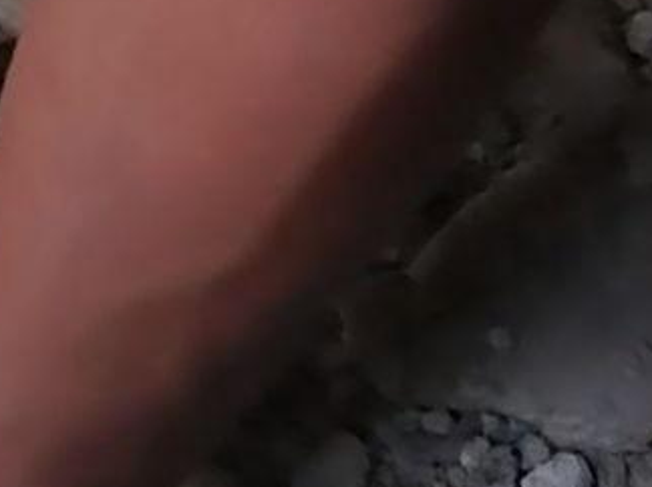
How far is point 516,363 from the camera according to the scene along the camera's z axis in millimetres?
322

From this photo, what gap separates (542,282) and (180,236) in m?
0.144

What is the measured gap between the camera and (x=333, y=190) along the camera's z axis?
199 millimetres

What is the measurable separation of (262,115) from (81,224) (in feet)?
0.153

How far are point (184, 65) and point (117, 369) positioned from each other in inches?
2.45

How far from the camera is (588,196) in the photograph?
32.7 centimetres

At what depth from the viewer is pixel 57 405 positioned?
23.8 centimetres

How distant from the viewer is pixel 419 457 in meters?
0.332

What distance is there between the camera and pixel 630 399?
0.308 m

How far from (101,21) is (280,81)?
0.039 metres

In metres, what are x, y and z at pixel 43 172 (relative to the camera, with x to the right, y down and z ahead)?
(-0.051, -0.013, 0.229)

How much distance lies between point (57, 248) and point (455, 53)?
0.086 meters

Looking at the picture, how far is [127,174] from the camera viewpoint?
212mm

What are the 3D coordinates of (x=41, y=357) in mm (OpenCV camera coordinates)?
(-53, 21, 235)

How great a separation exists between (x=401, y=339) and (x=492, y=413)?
32 millimetres

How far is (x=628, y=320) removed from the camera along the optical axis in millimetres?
313

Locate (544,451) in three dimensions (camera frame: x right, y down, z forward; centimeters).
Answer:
(5.9, 5.7, 32.7)

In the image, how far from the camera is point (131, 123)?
0.687 ft
